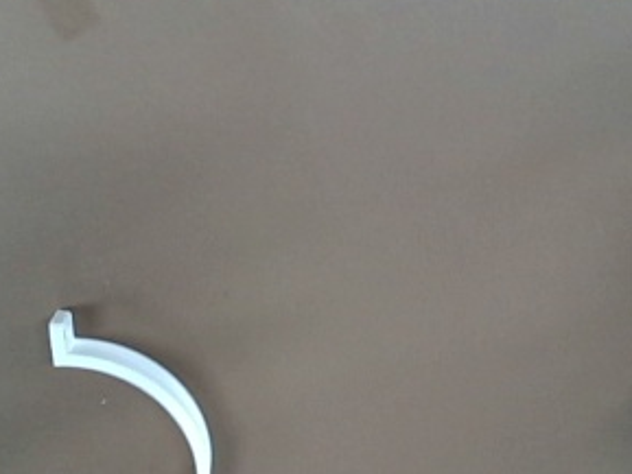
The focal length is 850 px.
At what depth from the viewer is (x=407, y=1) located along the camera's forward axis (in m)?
0.442

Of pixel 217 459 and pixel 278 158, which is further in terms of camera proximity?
pixel 217 459

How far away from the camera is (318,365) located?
0.496 meters

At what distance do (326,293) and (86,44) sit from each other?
186 millimetres

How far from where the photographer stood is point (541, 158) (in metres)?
0.470

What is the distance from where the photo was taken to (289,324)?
1.597ft

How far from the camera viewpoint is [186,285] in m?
0.476

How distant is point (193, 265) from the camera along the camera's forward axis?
0.473 m

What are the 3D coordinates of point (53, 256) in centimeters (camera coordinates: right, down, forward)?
(-14.5, 1.1, 46.6)

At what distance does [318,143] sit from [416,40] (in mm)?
73

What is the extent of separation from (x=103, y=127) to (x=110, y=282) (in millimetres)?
87

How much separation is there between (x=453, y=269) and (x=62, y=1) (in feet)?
0.831

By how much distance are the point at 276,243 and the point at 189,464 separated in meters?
0.150

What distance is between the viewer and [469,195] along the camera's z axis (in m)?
0.473

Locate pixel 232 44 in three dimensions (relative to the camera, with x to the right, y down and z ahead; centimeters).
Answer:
(-4.3, -9.8, 44.1)

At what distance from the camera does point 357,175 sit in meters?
0.465

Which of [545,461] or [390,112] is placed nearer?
[390,112]

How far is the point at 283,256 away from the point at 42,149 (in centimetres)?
14.1

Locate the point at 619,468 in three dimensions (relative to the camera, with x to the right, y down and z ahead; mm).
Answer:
(192, 147, 532)

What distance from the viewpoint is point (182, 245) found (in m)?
0.469
